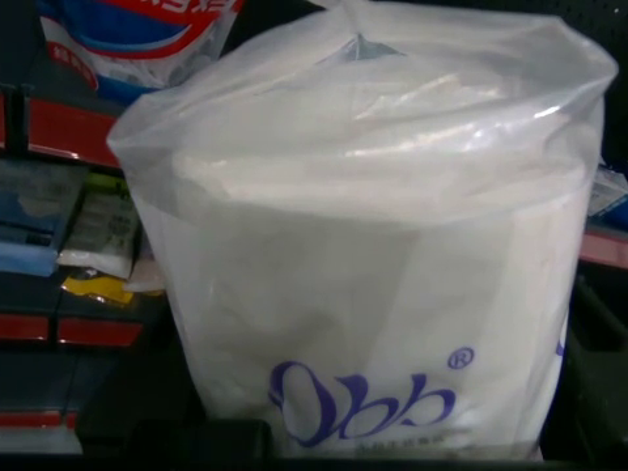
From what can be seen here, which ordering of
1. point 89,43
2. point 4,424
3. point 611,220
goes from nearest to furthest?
point 89,43 < point 611,220 < point 4,424

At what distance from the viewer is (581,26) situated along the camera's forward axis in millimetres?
633

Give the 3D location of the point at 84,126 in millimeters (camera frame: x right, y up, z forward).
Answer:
(-178, 85, 343)

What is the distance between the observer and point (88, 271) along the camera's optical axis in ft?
2.214

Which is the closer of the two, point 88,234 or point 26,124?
point 26,124

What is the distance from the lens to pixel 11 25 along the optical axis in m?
0.363

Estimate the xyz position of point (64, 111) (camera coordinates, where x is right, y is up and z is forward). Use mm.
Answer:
(-190, 94, 338)

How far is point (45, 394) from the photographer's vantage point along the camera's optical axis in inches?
35.91

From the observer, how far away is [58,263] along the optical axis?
0.656 meters

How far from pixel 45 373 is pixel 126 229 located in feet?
1.473

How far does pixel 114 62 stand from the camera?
330 mm

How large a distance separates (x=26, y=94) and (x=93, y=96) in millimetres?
44

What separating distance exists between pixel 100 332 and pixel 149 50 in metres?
0.494

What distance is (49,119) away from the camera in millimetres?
337

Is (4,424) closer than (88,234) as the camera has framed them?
No

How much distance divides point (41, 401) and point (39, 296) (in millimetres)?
390

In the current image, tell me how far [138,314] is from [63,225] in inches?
6.85

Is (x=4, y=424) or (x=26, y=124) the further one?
(x=4, y=424)

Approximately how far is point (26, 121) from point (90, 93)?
5.0 cm

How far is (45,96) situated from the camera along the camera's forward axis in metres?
0.334

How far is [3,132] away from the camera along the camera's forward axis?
1.108 ft

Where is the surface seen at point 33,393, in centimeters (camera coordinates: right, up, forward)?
(-57.1, -32.1, 90.6)

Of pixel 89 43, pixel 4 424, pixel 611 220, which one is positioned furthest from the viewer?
pixel 4 424
